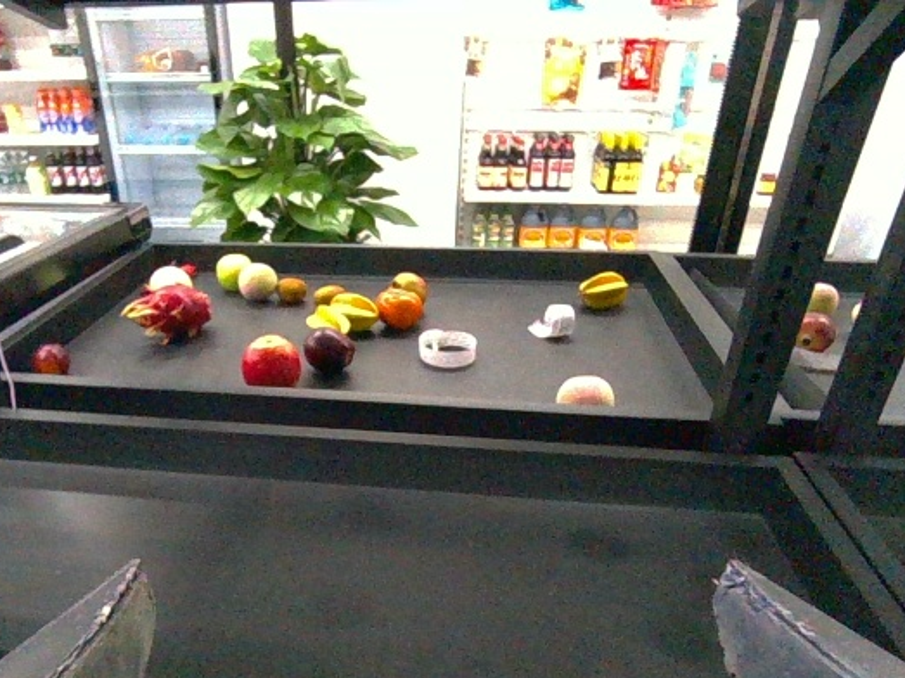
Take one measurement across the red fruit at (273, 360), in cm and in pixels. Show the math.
Real size ≈ 9.0 cm
Edge pixels: (243, 360), (300, 360)
Size in pixels = 300 - 243 = 57 px
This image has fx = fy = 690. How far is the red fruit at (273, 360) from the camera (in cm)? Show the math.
Distance from the camera = focal length * real size / size in pixels = 690 * 9.0 / 57 = 108.9 cm
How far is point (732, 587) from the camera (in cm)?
9.7
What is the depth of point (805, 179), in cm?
66.1
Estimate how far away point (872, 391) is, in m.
0.794
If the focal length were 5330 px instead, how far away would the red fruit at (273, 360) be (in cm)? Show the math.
Distance from the camera = focal length * real size / size in pixels = 5330 * 9.0 / 57 = 841.6 cm
